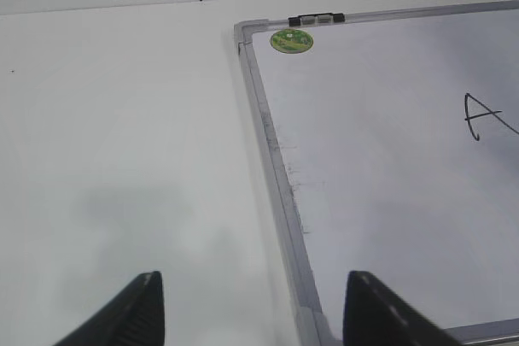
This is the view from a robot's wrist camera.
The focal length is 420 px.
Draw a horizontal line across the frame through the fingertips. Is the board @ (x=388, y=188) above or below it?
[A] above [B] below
[A] above
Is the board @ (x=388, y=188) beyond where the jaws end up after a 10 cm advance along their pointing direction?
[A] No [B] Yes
[B] Yes
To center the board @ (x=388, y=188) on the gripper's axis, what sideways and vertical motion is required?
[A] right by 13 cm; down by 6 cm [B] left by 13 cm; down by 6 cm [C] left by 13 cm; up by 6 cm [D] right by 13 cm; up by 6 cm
[A] right by 13 cm; down by 6 cm
